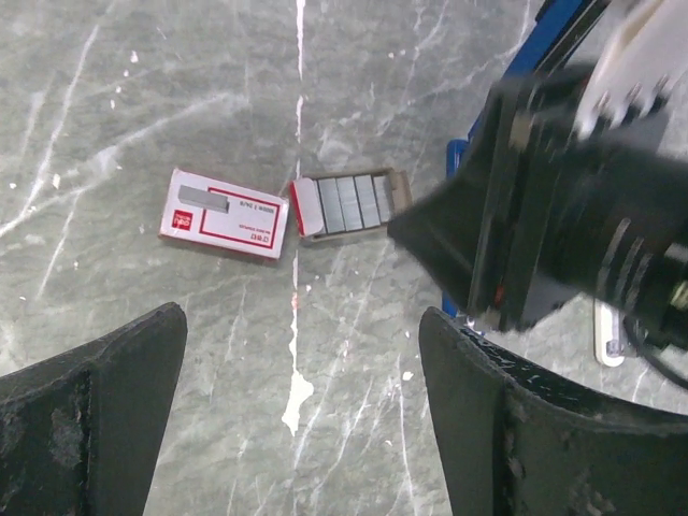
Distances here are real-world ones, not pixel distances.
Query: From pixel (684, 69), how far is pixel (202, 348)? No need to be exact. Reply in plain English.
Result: About 25 centimetres apart.
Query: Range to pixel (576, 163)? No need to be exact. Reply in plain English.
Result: I'd estimate 15 centimetres.
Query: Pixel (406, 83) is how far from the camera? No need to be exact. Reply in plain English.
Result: It's roughly 34 centimetres from the lens.
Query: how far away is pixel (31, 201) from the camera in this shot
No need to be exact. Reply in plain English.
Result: That's 23 centimetres.
